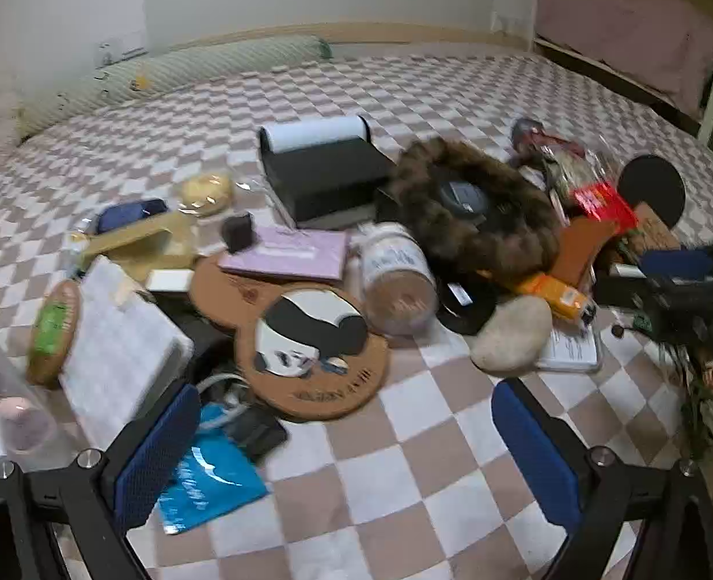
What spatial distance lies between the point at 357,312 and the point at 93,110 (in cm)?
90.5

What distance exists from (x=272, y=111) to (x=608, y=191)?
0.540 m

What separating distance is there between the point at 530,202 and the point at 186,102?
70.2cm

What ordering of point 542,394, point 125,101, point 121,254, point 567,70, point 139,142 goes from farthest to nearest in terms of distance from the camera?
point 567,70, point 125,101, point 139,142, point 121,254, point 542,394

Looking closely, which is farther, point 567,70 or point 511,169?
point 567,70

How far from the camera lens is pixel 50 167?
457 millimetres

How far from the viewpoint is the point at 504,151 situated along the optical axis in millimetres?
452

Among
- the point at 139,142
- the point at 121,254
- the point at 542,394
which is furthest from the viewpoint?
the point at 139,142

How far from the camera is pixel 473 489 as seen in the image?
170 mm

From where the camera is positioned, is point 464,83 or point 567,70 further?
point 567,70

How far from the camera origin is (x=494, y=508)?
161mm

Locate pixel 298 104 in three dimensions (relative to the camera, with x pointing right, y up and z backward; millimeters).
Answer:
(-107, 346, -590)

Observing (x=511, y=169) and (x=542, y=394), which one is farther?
(x=511, y=169)

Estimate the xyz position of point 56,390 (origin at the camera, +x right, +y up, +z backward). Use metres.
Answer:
(-0.236, -0.081, -0.196)

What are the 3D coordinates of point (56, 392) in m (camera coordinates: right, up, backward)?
(-0.235, -0.083, -0.195)

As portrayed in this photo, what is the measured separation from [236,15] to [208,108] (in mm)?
432

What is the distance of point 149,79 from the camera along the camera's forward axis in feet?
2.182

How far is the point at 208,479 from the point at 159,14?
1.077 m

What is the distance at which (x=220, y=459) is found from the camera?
168 mm

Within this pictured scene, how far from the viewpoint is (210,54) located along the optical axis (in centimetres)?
70.4

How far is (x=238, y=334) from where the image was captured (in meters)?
0.213

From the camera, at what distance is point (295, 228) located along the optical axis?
1.007 ft

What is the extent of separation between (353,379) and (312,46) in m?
0.932
